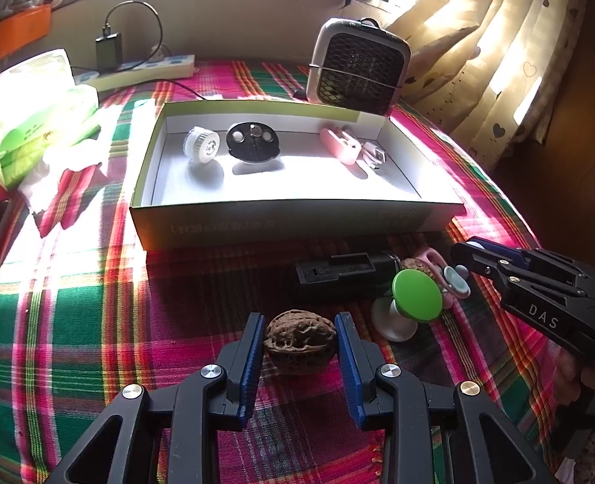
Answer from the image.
camera depth of the box near (299, 224): 16.2 centimetres
depth reading for the walnut near (300, 341): 10.1 centimetres
measured depth of the point at (253, 260): 16.0 centimetres
the point at (202, 81) distance from lens: 34.0 centimetres
